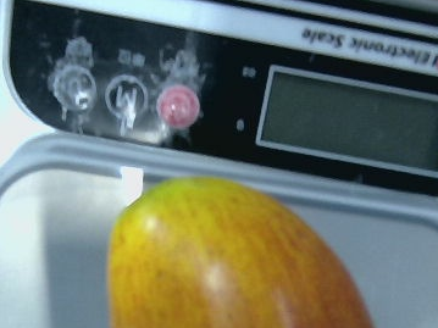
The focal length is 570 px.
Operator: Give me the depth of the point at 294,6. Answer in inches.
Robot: 6.5in
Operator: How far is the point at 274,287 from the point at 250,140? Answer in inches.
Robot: 2.5in
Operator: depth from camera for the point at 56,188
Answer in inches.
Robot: 6.3in
